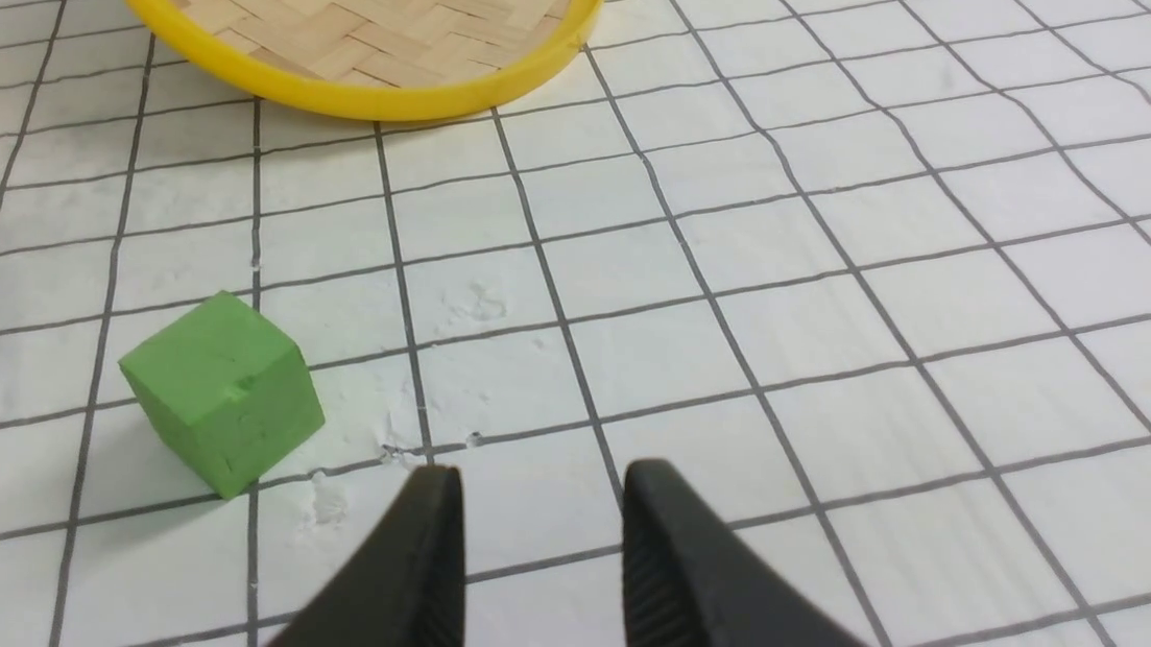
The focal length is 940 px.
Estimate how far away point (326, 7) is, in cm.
40.6
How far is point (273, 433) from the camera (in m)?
0.257
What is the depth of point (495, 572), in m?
0.236
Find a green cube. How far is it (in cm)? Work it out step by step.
Pixel: (217, 392)
Opposite edges: (172, 322), (283, 458)
Size in pixels = √((283 − 172)² + (458 − 322)²) = 176 px
Actual size ≈ 4.8 cm
Depth = focal length × actual size ÷ size in pixels = 940 × 4.8 ÷ 176 = 25.6 cm
